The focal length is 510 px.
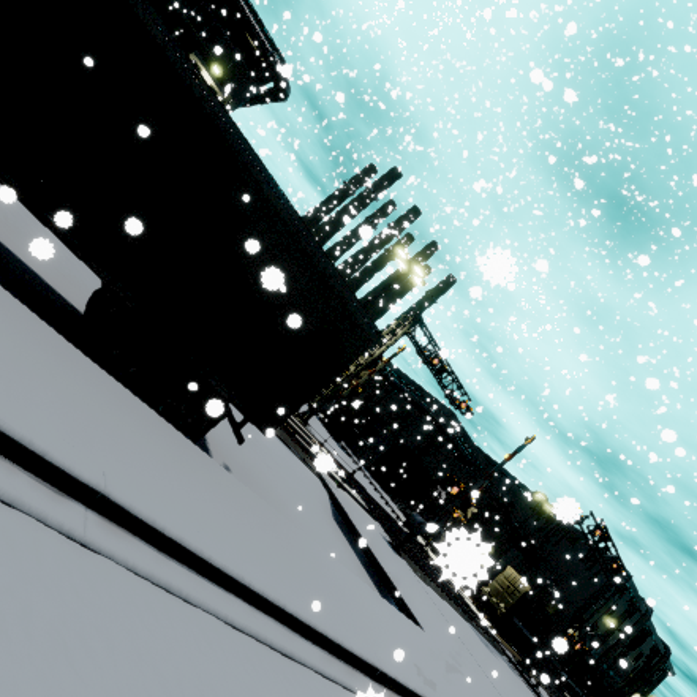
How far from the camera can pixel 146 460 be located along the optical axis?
5.70 m

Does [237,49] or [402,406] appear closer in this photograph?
[237,49]

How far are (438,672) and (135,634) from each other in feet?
27.5

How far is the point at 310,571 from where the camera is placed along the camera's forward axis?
25.4ft

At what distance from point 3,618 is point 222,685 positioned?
1.97m

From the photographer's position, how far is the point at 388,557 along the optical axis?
54.0 ft

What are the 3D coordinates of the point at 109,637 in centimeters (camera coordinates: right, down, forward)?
(-167, 205, 350)

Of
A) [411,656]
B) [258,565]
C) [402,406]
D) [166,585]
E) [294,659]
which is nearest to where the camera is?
[166,585]

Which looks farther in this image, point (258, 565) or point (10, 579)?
point (258, 565)

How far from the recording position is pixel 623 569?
98.0ft

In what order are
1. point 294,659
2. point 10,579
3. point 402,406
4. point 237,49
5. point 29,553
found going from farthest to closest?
point 402,406 > point 237,49 > point 294,659 > point 29,553 > point 10,579

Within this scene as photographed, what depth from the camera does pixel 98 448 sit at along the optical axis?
499 cm

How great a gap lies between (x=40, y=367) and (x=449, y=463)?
52865mm

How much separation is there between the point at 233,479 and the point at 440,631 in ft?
31.9

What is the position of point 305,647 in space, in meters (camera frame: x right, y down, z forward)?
(-0.51, 3.63, 5.89)

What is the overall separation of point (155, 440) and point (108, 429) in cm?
102

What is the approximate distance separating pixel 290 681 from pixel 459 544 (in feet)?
15.8

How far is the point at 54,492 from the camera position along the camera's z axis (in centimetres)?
418

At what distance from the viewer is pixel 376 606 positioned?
9742 mm

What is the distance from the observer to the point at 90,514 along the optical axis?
4.33m

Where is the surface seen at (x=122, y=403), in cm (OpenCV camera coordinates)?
(-283, 73, 647)

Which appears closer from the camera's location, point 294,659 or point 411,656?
point 294,659

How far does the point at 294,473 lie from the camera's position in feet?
49.6
